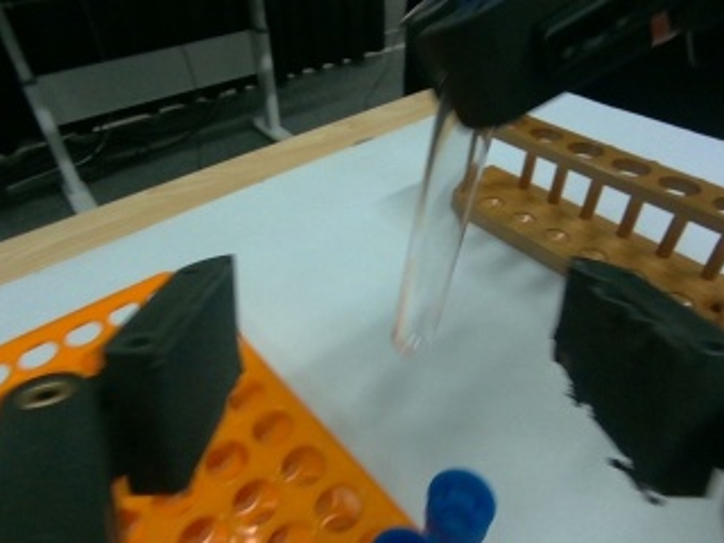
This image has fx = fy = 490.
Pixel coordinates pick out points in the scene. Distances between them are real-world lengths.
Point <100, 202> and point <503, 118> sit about 1.785 m from each other.
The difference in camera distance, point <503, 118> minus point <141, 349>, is 0.033 m.
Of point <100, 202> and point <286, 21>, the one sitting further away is point <286, 21>.
